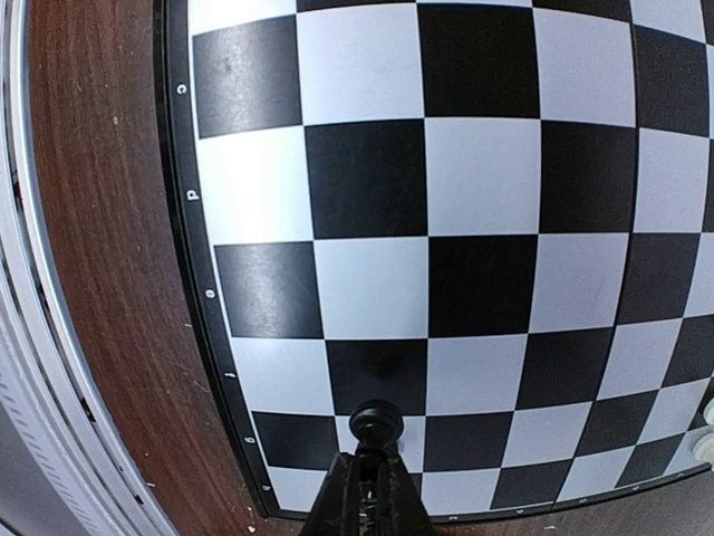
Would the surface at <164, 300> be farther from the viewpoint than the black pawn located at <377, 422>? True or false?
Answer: True.
